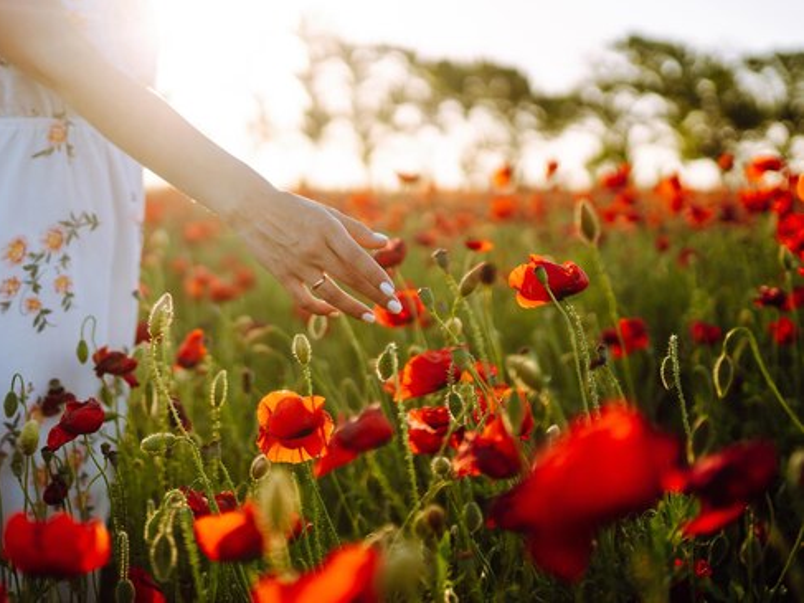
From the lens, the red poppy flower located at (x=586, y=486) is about 19 inches away.
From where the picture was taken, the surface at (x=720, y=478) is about 22 inches away.
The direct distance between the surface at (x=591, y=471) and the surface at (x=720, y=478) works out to 4 inches.
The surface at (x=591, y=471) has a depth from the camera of 19 inches.
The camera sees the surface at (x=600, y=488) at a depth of 19 inches.
